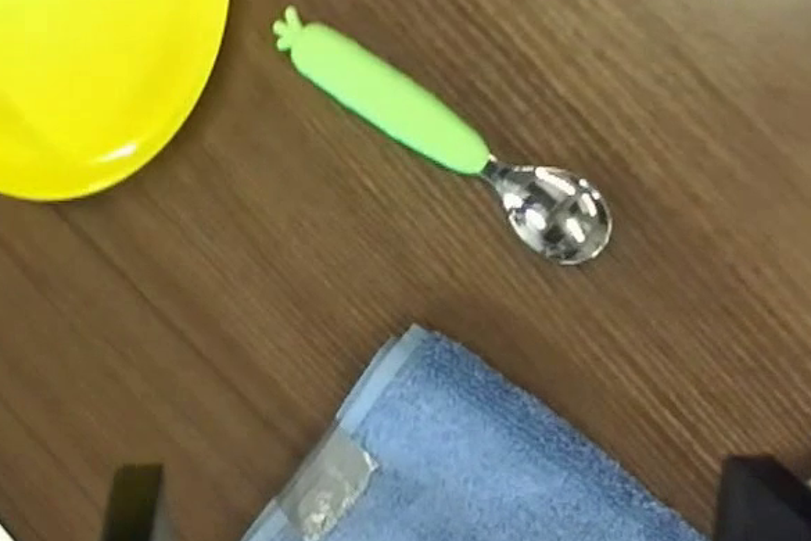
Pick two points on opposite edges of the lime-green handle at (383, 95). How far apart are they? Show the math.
Physical size ≈ 10.2 cm
Endpoints: (275, 23), (486, 164)
Apparent size = √((486 − 275)² + (164 − 23)²) = 254 px
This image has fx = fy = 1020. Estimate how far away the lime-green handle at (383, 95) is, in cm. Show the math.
Depth = focal length × physical size ÷ apparent size = 1020 × 10.2 ÷ 254 = 41.0 cm
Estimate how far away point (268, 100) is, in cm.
42.1
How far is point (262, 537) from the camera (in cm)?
44.2
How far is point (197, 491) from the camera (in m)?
0.481
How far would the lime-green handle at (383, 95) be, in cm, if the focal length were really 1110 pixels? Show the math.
Depth = focal length × physical size ÷ apparent size = 1110 × 10.2 ÷ 254 = 44.6 cm
